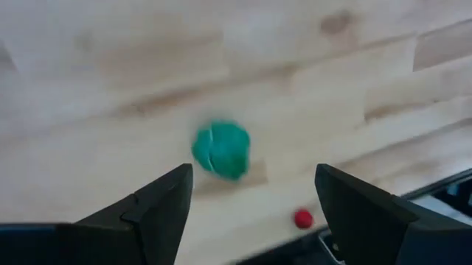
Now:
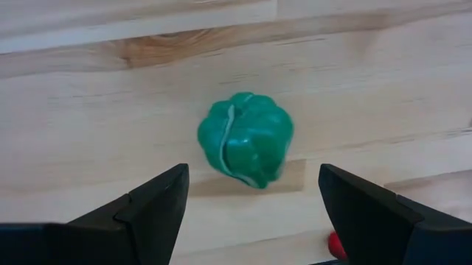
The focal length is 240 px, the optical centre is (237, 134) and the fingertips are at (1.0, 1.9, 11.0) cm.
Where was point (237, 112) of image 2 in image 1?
[214, 135]
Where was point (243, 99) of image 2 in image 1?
[216, 126]
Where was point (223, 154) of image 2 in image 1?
[210, 161]
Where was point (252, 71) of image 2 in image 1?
[218, 108]
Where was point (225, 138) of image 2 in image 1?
[210, 151]
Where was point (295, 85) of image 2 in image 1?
[246, 112]
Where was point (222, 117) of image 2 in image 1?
[206, 139]
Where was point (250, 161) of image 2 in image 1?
[226, 162]
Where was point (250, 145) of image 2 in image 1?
[227, 154]
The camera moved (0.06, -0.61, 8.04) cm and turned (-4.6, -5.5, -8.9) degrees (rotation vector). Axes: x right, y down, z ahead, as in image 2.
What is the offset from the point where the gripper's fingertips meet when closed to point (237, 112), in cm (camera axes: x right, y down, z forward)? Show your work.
Same point in image 1: (214, 135)
Lens distortion: small
Corrected for the turn = (214, 135) rotated by (4.6, 5.5, 8.9) degrees = (239, 114)
Shift in x = 239 - 237 = 2 px, too small to triangulate
Depth ≈ 12.7 cm
Right of the camera = (x - centre x) * depth / focal length = (237 - 237) * 12.7 / 240 = 0.0 cm
Down from the camera = (y - centre y) * depth / focal length = (112 - 134) * 12.7 / 240 = -1.2 cm
Offset = (right, down, depth) - fingertips = (0.0, -1.2, 12.7) - (1.0, 1.9, 11.0) = (-1.0, -3.1, 1.7) cm
Between the fingers? no
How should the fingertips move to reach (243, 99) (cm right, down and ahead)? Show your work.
Same point in image 1: (216, 126)
Lens distortion: small
Corrected for the turn = (216, 126) rotated by (4.6, 5.5, 8.9) degrees = (242, 105)
Shift in y = 105 - 99 = 6 px, too small to triangulate
Depth ≈ 13.3 cm
Right of the camera = (x - centre x) * depth / focal length = (243 - 237) * 13.3 / 240 = 0.3 cm
Down from the camera = (y - centre y) * depth / focal length = (99 - 134) * 13.3 / 240 = -1.9 cm
Offset = (right, down, depth) - fingertips = (0.3, -1.9, 13.3) - (1.0, 1.9, 11.0) = (-0.7, -3.8, 2.3) cm
Between the fingers? no
